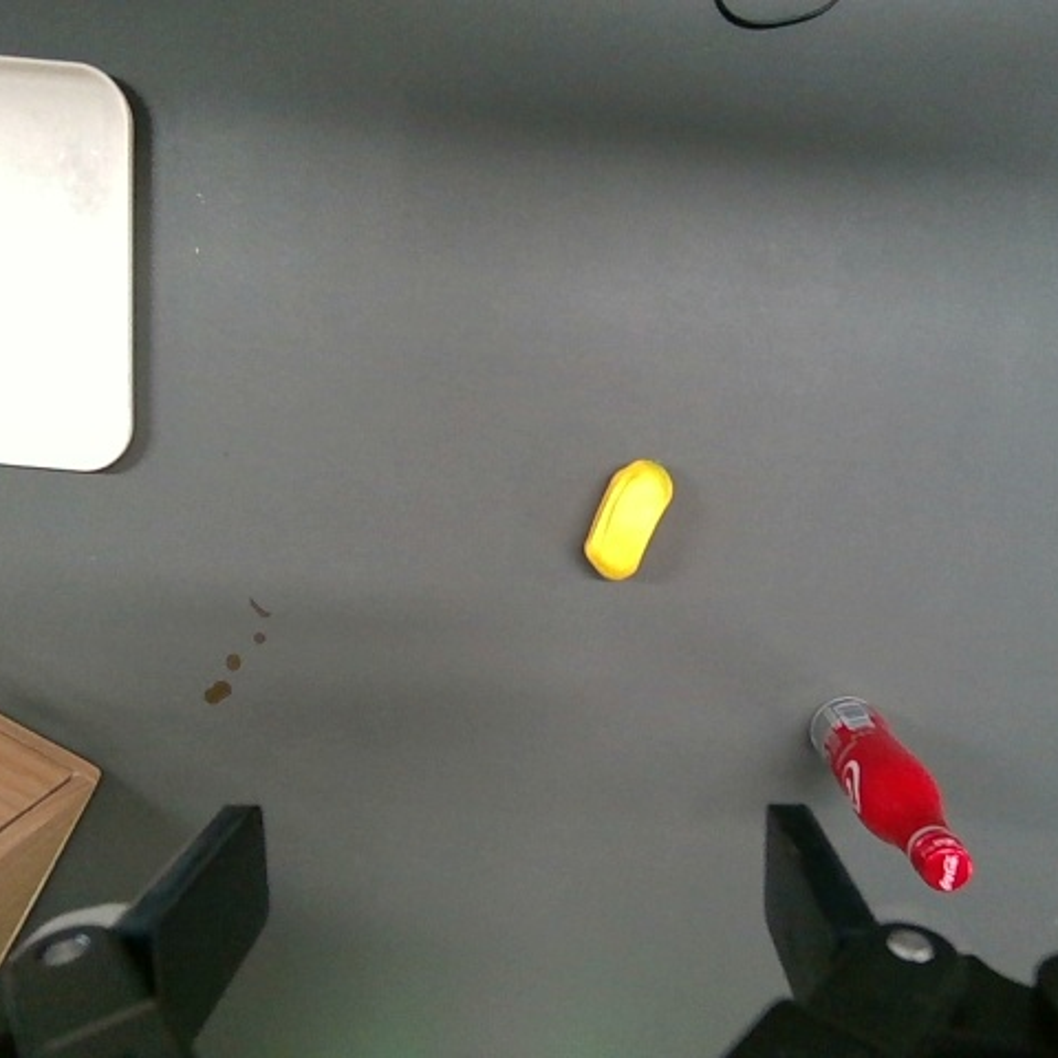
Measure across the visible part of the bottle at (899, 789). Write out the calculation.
Actual span: about 4.9 cm
Edge pixels: (863, 819), (925, 769)
Apparent span = sqrt((925 - 863)^2 + (819 - 769)^2) = 80 px
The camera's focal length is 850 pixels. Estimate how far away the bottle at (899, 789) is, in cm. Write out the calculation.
Depth = focal length * actual span / apparent span = 850 * 4.9 / 80 = 52.1 cm
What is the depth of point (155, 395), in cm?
59.0
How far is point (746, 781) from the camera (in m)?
0.634
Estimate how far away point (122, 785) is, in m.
0.638
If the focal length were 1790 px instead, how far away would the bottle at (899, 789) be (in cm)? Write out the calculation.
Depth = focal length * actual span / apparent span = 1790 * 4.9 / 80 = 109.6 cm
